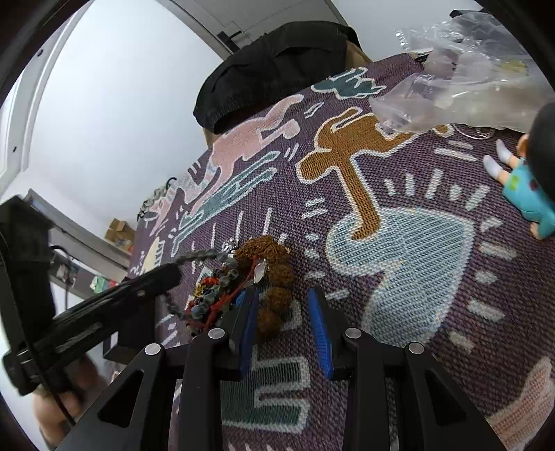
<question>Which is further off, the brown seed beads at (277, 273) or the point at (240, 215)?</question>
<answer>point at (240, 215)</answer>
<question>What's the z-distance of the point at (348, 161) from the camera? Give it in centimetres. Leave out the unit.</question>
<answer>19.6</answer>
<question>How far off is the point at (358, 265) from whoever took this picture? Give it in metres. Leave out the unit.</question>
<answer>0.143</answer>
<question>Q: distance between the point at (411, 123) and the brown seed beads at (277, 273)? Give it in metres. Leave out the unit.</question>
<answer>0.165</answer>
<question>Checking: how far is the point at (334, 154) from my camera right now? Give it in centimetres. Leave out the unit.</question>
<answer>21.2</answer>
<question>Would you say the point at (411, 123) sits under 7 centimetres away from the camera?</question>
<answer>No</answer>
